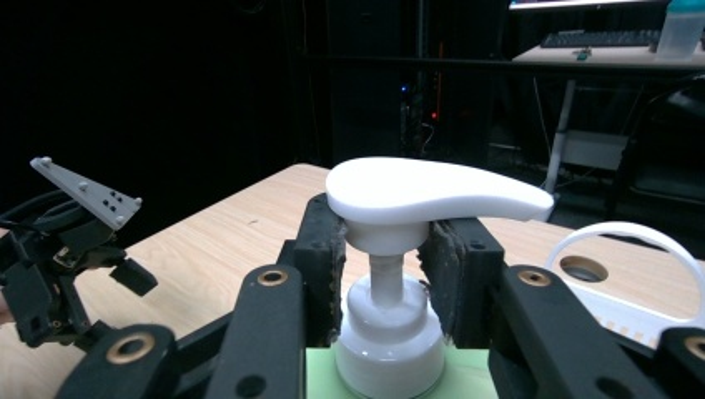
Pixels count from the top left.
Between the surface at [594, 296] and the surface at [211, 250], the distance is 45.6cm.
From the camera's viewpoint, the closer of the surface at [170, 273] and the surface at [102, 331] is the surface at [102, 331].
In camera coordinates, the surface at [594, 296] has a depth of 25.6cm.
